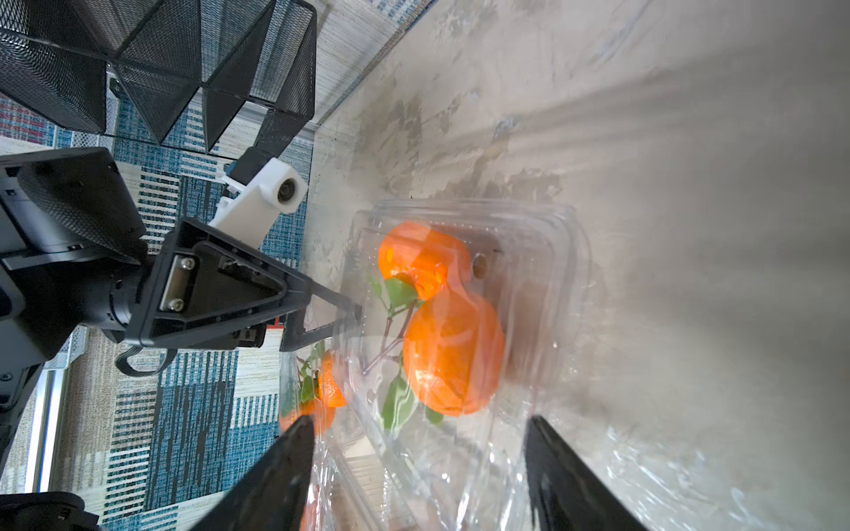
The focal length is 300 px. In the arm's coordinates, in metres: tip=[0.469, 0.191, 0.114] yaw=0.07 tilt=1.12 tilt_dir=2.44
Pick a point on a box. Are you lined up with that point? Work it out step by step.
Box: at (542, 285)
Going straight down, the gripper lands at: (582, 398)
Error right in the picture ≈ -0.016 m
Error up in the picture ≈ 0.054 m
Picture right, in the arm's axes = (cos(yaw), sin(yaw)) = (cos(0.07), sin(0.07)) = (0.998, 0.070)
Picture up, in the arm's axes = (-sin(yaw), cos(yaw)) = (-0.070, 0.998)
Move = error right * picture right + error up * picture up = -0.016 * (0.998, 0.070) + 0.054 * (-0.070, 0.998) = (-0.020, 0.053) m
Target = tip + move = (0.469, 0.191) + (-0.020, 0.053) = (0.449, 0.244) m
Length of the move = sqrt((-0.020)^2 + 0.053^2) = 0.057 m
Lined up (within 0.02 m)? 0.057 >= 0.02, so no
